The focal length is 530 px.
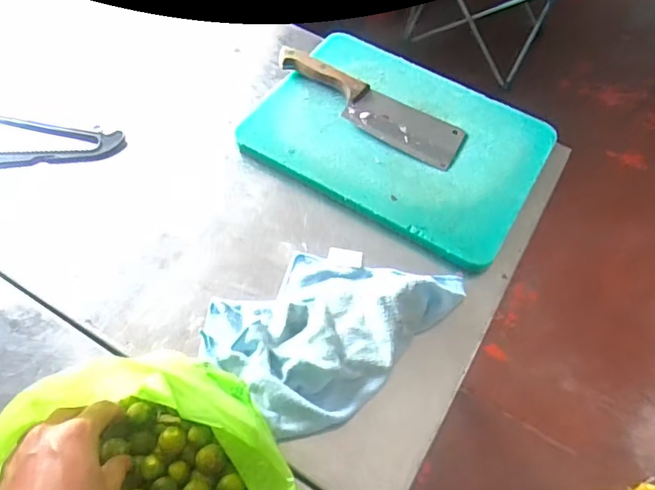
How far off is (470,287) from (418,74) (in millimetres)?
360

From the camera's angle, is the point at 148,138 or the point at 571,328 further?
the point at 571,328

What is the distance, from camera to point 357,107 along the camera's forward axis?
75.9 cm

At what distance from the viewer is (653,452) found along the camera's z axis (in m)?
1.35

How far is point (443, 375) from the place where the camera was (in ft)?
1.90

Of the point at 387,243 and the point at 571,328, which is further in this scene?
the point at 571,328

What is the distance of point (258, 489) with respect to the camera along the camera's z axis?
18.09 inches

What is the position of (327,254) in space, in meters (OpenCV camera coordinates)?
(0.000, 0.012, 0.656)

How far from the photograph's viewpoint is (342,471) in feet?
1.71

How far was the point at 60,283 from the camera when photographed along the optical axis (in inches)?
23.88

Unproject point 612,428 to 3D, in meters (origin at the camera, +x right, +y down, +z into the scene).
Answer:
(0.752, 0.485, 1.397)

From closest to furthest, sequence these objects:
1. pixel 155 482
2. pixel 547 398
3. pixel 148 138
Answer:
pixel 155 482 < pixel 148 138 < pixel 547 398

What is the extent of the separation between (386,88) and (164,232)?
394 mm

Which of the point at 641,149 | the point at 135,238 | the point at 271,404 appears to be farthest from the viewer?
the point at 641,149

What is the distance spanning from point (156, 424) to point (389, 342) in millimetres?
253

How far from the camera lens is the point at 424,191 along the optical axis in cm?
70.4

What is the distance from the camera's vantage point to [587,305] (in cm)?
148.0

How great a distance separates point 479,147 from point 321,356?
0.39 m

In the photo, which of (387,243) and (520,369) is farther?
(520,369)

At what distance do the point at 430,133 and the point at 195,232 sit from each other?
1.169 ft

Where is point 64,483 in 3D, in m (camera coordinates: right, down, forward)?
(-0.190, 0.173, 0.383)

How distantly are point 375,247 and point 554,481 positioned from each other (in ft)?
3.09

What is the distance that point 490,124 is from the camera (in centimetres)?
77.0
